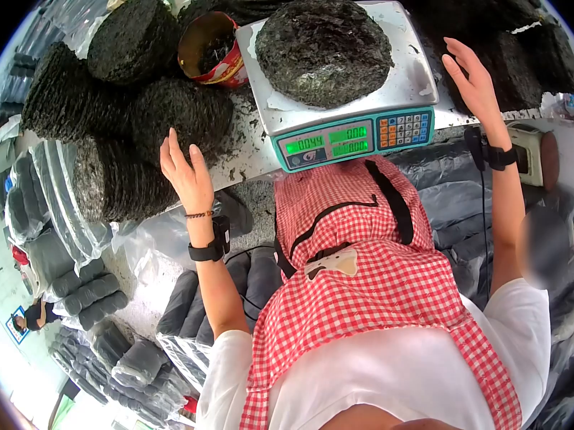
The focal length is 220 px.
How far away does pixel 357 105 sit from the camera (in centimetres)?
32.1

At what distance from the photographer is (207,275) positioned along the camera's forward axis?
0.339m

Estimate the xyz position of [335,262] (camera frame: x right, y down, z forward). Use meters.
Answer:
(0.055, 0.053, 0.240)

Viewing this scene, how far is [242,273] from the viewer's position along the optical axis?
138.5cm

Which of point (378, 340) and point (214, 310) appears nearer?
point (378, 340)

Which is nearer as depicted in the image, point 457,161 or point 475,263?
point 475,263

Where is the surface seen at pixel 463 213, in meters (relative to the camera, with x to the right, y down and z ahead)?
(1.088, -0.021, 1.044)

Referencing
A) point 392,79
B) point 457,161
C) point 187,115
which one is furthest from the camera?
point 457,161

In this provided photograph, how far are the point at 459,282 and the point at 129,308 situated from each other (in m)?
3.262

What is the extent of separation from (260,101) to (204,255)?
0.273 m

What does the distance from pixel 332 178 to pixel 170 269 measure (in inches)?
69.84

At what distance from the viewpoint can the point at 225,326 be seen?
1.112 feet

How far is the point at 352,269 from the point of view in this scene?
0.227 meters

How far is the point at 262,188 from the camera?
4.471ft

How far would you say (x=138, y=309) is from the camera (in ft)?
6.955

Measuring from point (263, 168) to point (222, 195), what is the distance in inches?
20.11

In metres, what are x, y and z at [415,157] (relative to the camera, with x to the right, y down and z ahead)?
(0.702, -0.321, 1.030)

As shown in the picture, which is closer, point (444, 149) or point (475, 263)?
point (475, 263)

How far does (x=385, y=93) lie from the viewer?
1.000 feet

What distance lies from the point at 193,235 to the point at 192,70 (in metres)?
0.409

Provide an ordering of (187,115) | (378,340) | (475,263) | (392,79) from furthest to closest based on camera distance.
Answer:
(475,263) → (187,115) → (392,79) → (378,340)

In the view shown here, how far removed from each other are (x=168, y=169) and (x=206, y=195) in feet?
0.281

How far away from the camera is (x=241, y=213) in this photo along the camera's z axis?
126.7cm
